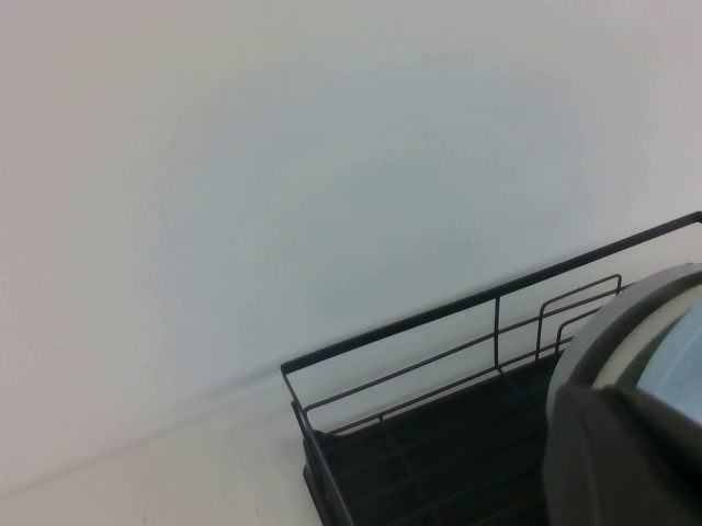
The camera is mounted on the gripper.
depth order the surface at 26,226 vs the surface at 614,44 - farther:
The surface at 614,44.
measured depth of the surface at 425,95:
519 mm.
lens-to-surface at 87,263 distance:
501 mm.
